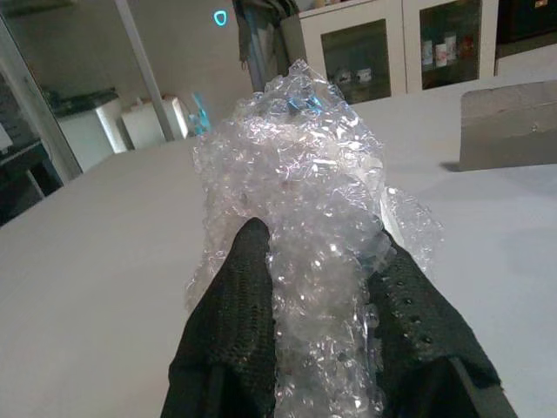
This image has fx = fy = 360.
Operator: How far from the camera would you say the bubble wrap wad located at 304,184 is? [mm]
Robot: 96 mm
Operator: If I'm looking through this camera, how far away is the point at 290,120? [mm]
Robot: 112 mm
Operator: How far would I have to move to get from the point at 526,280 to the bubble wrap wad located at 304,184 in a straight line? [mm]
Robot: 150 mm
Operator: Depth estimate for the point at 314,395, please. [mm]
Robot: 71 mm
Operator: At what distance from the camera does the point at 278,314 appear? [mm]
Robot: 74 mm
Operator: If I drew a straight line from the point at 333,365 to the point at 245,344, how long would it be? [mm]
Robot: 21 mm
